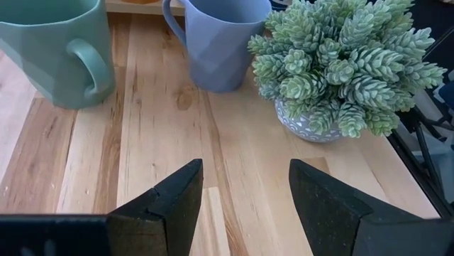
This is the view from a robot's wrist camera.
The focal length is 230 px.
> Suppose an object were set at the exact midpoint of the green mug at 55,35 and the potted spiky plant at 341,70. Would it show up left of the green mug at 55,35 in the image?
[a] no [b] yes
a
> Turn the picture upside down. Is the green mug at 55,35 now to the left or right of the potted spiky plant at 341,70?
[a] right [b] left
a
